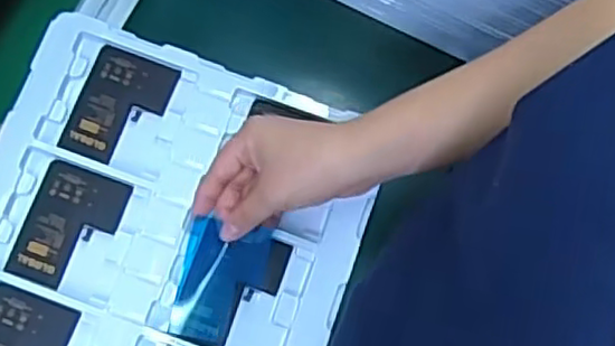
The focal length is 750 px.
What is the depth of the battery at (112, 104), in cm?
57.7
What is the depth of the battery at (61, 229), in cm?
55.4
